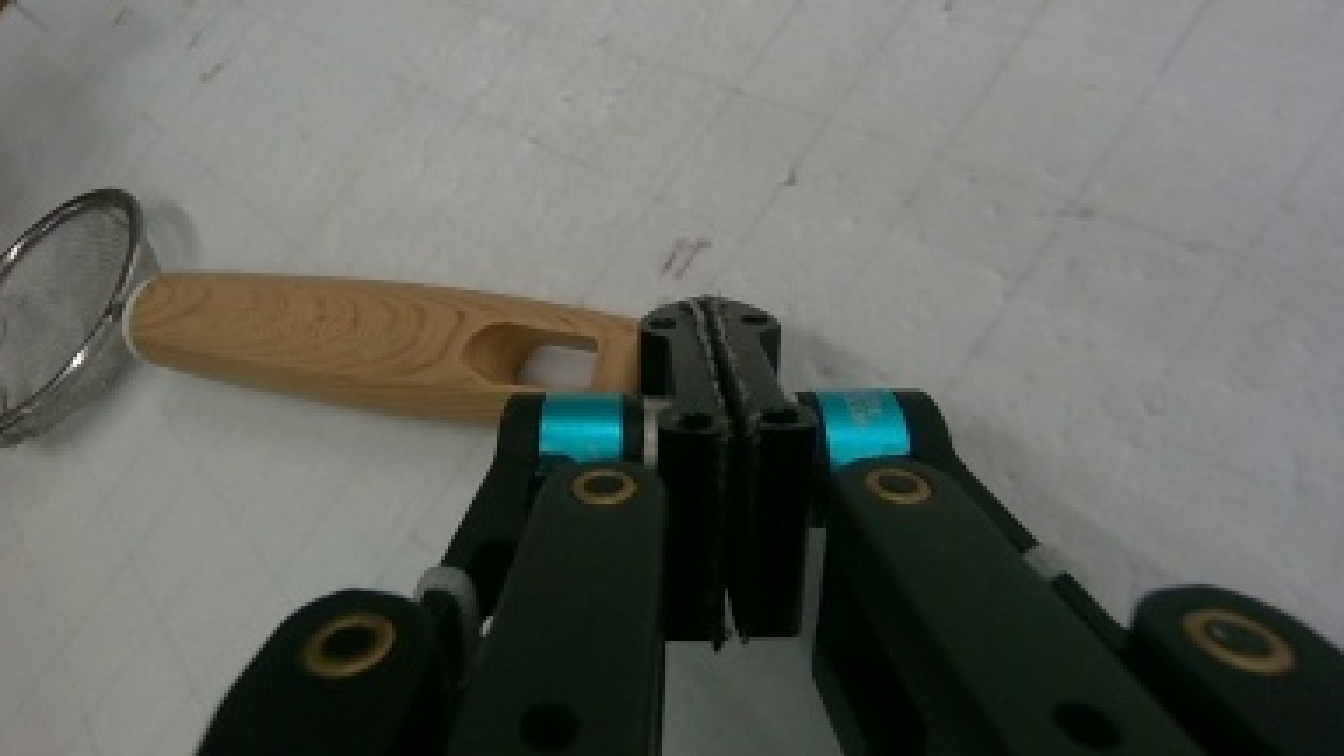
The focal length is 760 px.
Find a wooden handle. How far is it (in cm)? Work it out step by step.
Position in the image: (407, 348)
Edges: (374, 406), (389, 285)
Apparent size = √((389 − 374)² + (406 − 285)²) = 122 px
Actual size ≈ 2.1 cm
Depth = focal length × actual size / apparent size = 760 × 2.1 / 122 = 13.1 cm
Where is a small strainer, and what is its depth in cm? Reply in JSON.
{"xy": [36, 355], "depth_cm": 21.2}
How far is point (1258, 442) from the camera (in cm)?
8.1
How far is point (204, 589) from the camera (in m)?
0.145
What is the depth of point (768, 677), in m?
0.094
